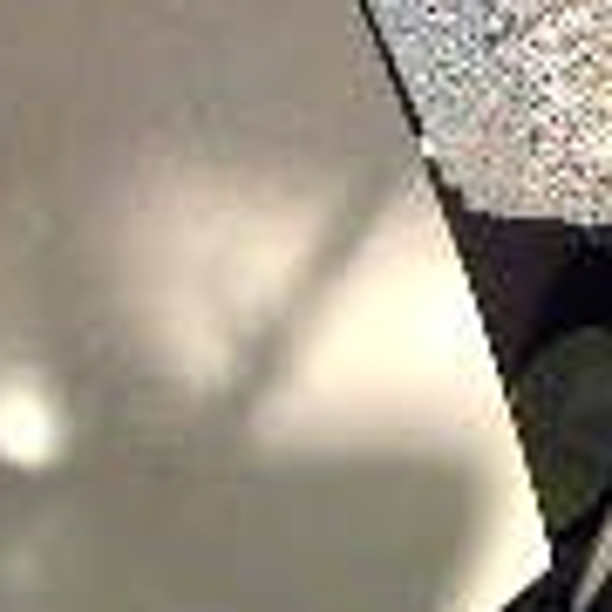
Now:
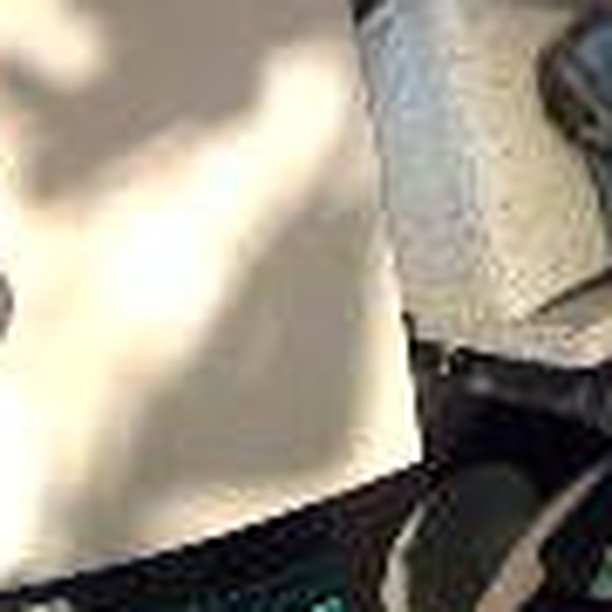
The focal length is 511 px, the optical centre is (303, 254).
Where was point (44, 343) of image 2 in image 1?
out of view
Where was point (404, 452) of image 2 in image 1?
[518, 572]
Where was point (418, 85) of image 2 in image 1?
out of view
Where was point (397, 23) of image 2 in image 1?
out of view
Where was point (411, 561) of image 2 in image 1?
hidden
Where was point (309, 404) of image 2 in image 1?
[308, 599]
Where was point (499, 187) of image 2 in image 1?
out of view
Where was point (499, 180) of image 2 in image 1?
out of view
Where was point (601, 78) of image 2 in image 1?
out of view
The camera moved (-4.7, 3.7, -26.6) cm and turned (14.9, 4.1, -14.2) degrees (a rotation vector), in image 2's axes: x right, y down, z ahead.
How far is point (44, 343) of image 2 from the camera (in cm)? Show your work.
In image 1: out of view, so can't triangulate
Depth ≈ 31.0 cm
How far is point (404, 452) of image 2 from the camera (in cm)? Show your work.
In image 1: (518, 572)
Lens distortion: too large to triangulate
Depth ≈ 42.3 cm
